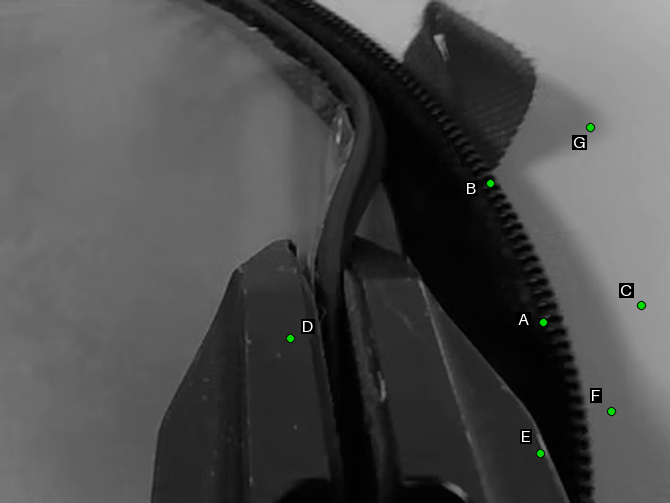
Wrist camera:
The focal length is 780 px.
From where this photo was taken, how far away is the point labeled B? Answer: approximately 10.6 cm
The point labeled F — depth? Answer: approximately 11.0 cm
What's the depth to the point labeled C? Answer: approximately 11.7 cm
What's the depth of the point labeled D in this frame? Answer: approximately 7.1 cm
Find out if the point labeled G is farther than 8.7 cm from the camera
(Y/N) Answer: Y
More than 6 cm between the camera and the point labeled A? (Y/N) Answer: Y
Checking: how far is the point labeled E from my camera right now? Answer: approximately 6.6 cm
